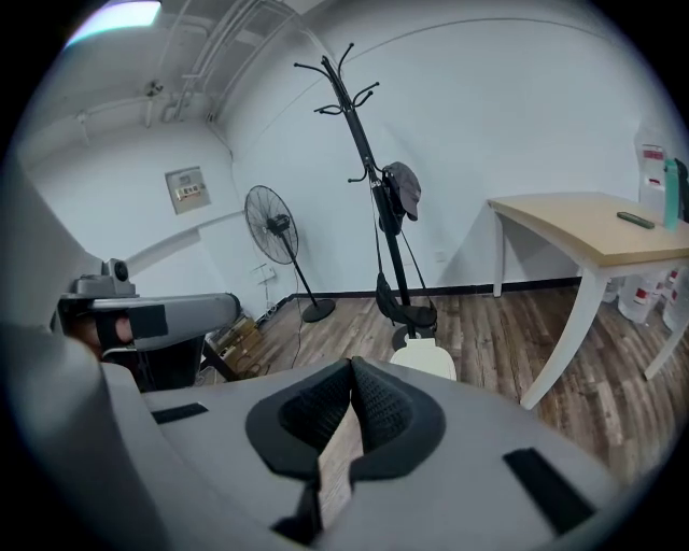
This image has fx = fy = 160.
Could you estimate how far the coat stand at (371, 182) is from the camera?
Estimated at 0.696 m.
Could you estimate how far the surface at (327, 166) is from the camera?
Estimated at 1.297 m.
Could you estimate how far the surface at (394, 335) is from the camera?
Estimated at 1.170 m.
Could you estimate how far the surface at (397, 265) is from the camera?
Estimated at 0.842 m.
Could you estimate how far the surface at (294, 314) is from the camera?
Estimated at 2.030 m.
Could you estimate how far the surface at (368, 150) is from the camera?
Estimated at 0.637 m.
